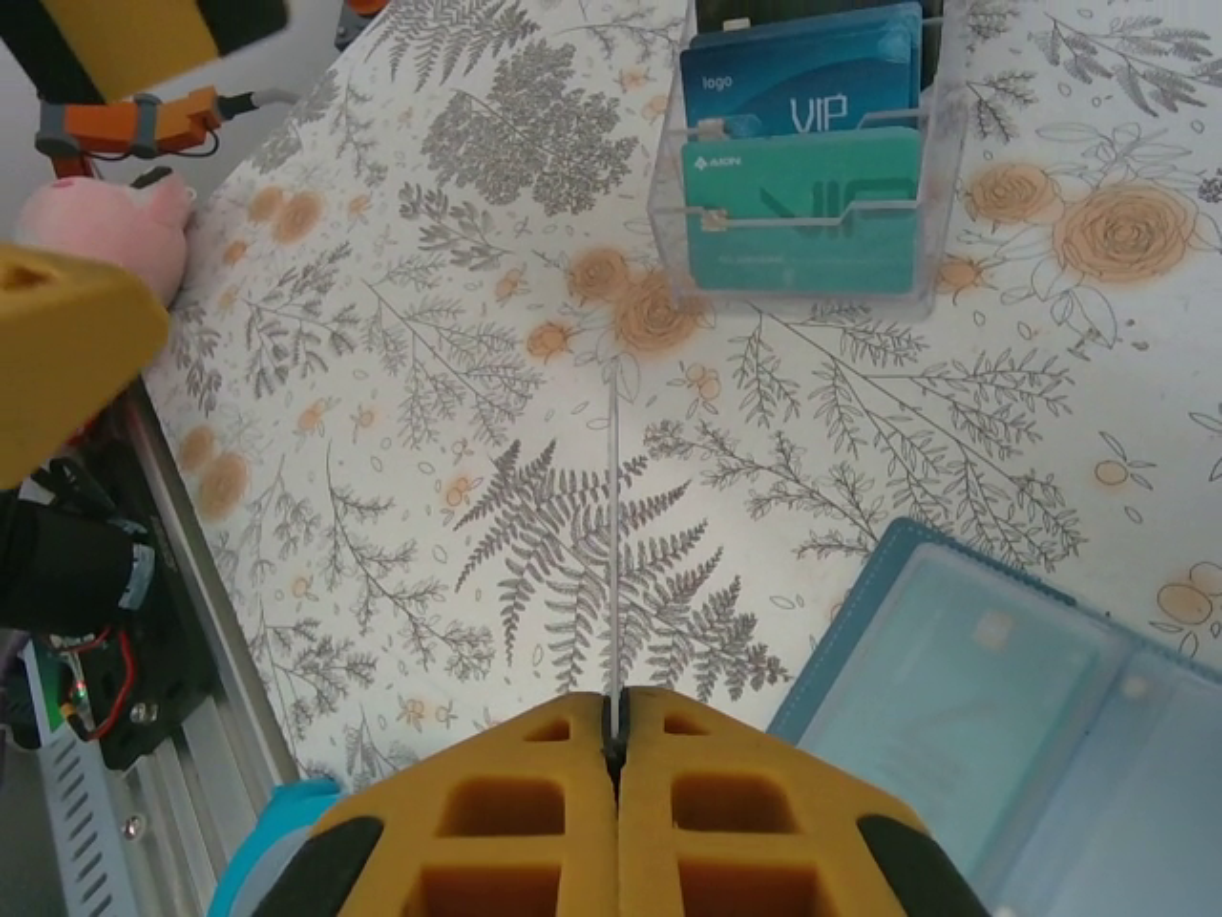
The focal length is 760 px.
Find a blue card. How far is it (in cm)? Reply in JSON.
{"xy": [804, 75], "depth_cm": 27.4}
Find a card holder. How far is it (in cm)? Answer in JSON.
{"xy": [770, 256], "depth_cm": 29.2}
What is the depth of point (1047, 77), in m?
0.29
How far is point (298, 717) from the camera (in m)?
0.34
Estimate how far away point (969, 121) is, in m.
0.30
